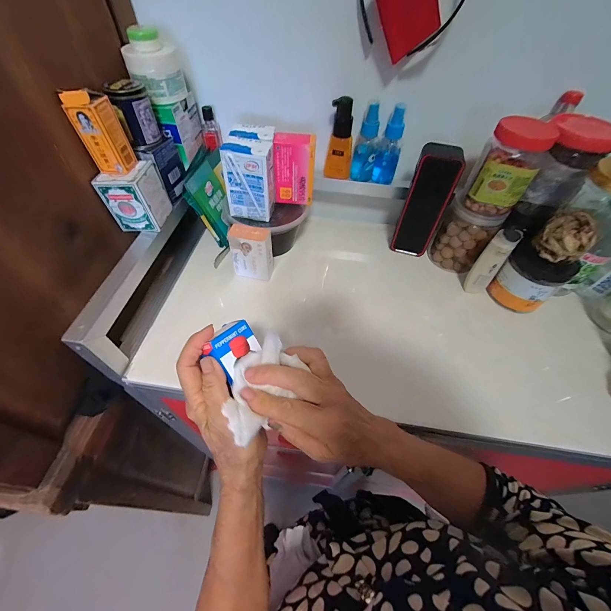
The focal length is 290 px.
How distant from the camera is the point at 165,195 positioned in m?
0.423

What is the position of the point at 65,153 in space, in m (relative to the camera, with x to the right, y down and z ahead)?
(-0.267, -0.170, 0.323)

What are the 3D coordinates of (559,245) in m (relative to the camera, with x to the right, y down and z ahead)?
(0.346, -0.081, 0.395)

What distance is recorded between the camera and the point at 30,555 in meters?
1.163

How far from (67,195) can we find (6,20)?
0.146 meters

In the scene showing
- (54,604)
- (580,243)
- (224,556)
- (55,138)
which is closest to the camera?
(224,556)

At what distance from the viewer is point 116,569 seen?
1.396 m

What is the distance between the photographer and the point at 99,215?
37.8 cm

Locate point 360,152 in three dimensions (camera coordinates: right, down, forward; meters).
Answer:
(0.092, -0.255, 0.485)

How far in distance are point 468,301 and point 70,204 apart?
574 mm

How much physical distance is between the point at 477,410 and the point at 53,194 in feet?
1.857

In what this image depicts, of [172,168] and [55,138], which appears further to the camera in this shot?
[172,168]

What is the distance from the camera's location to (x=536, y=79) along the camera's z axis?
17.01 inches

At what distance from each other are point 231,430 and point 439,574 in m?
0.196

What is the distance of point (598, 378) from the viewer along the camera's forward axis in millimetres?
402

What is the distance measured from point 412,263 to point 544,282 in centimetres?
19.0

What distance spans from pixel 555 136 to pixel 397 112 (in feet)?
0.664

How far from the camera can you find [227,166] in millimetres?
399

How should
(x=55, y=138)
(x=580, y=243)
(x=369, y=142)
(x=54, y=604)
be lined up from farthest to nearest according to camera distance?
(x=54, y=604) > (x=369, y=142) > (x=580, y=243) > (x=55, y=138)

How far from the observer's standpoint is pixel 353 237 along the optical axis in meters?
0.568

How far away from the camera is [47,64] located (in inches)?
11.51

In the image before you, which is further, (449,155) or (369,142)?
(369,142)

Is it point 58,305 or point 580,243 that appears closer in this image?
point 58,305
